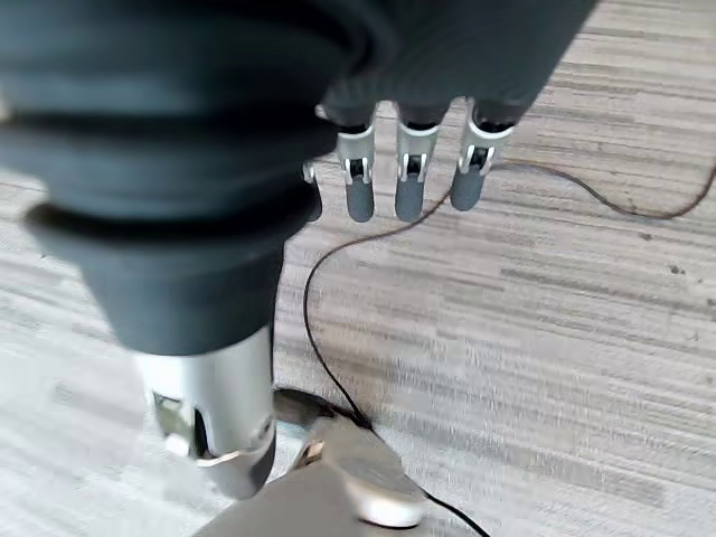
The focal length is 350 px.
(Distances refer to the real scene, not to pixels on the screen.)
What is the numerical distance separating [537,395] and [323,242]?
0.45 meters

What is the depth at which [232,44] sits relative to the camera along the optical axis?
38mm

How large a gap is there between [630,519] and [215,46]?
70.9cm

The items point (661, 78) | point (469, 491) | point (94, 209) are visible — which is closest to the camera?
point (94, 209)

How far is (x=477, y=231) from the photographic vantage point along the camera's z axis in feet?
2.07

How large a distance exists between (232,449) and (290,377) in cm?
57.5

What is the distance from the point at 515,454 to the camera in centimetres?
53.6

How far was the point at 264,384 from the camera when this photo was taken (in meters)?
0.07

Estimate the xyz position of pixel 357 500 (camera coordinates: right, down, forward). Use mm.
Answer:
(14, 192, 314)

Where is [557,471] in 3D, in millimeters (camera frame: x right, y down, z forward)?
(318, 276, 521)

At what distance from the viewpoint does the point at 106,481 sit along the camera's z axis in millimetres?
627

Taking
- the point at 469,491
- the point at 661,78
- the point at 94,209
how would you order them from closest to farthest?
the point at 94,209 < the point at 469,491 < the point at 661,78

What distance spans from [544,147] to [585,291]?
27.5cm

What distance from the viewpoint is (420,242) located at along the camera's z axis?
647 mm

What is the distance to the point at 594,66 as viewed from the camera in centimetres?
67.7

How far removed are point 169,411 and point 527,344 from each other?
24.04 inches

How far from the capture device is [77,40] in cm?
4.5

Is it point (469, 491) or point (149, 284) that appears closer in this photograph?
point (149, 284)

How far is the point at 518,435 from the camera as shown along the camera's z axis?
54.2cm

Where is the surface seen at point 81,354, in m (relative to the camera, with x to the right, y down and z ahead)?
(-0.519, 0.138, 0.703)

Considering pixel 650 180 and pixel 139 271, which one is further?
pixel 650 180

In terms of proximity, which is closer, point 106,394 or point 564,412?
point 564,412

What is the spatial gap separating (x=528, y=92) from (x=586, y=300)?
2.041ft
